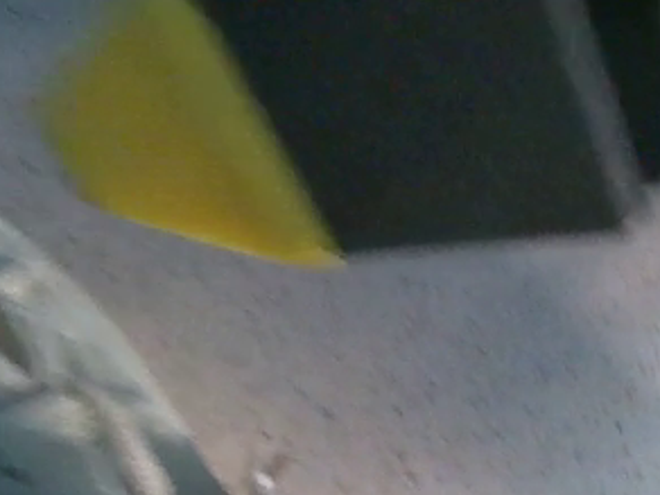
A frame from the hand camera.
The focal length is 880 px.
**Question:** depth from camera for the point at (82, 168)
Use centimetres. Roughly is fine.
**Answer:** 11 cm

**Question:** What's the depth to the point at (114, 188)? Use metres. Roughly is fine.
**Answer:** 0.11 m

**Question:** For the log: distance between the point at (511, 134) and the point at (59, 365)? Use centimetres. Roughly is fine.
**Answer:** 15 cm

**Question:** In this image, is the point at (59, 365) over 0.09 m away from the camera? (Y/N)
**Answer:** Y

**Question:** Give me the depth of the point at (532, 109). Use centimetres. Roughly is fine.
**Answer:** 9 cm

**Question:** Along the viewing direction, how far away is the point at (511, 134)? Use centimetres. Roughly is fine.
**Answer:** 9 cm

